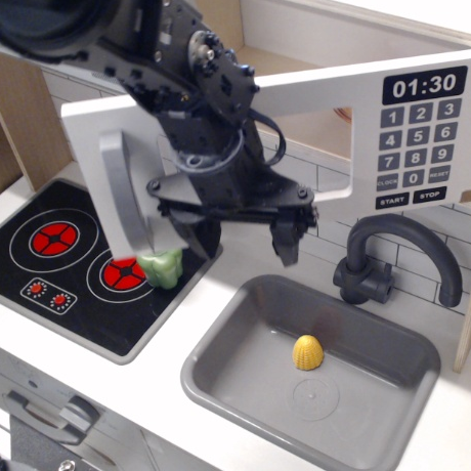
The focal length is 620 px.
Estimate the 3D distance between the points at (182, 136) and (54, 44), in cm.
11.3
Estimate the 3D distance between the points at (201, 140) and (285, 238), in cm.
8.8
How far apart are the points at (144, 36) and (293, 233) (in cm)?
15.9
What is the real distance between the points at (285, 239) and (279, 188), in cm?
3.1
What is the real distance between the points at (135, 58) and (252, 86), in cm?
9.5
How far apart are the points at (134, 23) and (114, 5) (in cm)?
1.4
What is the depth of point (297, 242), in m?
0.376
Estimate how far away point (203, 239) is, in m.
0.402
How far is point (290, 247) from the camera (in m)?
0.377
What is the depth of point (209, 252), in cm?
41.4
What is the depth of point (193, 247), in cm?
40.4
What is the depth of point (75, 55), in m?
0.233
